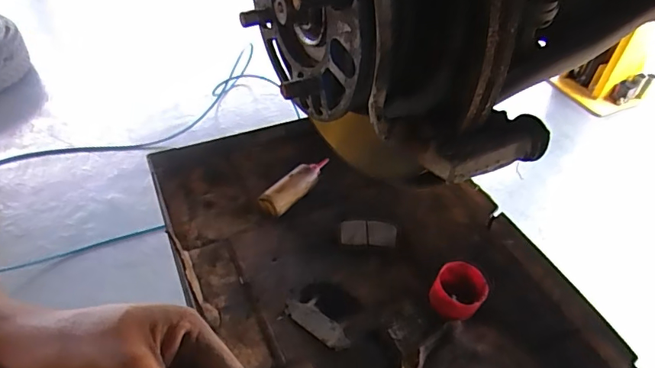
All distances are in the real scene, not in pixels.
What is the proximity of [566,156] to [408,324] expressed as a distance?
5.001 feet

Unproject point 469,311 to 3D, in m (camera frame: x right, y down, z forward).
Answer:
(0.180, 0.160, 0.599)

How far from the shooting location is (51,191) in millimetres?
1741

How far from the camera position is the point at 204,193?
2.469 ft

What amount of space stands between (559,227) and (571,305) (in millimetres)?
1331

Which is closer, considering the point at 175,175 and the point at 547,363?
the point at 547,363

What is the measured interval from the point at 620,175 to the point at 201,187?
190.3cm

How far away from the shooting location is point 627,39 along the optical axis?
1.943 m

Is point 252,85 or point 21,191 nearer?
point 21,191

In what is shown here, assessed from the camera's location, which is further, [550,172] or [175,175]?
[550,172]

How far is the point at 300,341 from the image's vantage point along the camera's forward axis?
593 mm

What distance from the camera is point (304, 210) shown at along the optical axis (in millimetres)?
732

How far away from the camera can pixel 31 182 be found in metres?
1.774

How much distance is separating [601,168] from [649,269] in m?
0.427

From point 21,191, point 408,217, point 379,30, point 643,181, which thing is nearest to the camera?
point 379,30

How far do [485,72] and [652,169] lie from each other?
228.8 centimetres

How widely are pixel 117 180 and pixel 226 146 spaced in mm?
1160

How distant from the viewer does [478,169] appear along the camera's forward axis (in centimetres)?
25.8

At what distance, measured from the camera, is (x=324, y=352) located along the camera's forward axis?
0.587 m

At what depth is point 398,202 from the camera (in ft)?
2.411

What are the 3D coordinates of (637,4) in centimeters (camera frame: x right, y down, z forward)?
(28.3, -16.3, 43.3)

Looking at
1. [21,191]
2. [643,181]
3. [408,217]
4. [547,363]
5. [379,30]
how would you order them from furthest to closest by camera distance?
[643,181] → [21,191] → [408,217] → [547,363] → [379,30]

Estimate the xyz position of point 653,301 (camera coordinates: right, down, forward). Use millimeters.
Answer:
(1219, 442, 1777)
